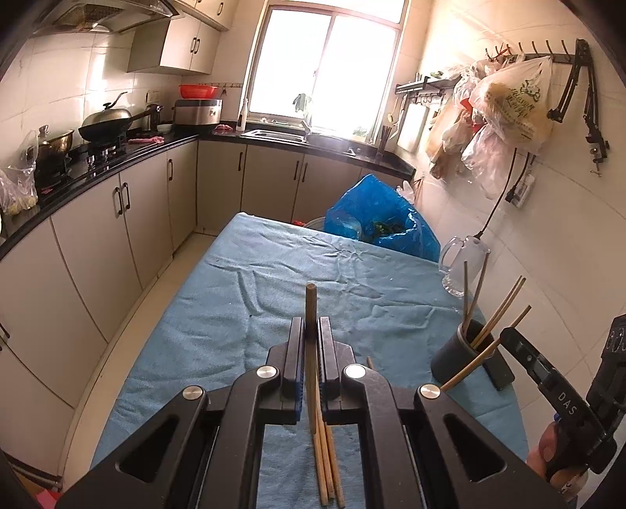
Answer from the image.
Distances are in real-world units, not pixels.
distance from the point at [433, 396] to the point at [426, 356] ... 15.4 inches.
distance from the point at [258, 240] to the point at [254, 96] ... 71.5 inches.
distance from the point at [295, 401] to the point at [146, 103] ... 79.3 inches.
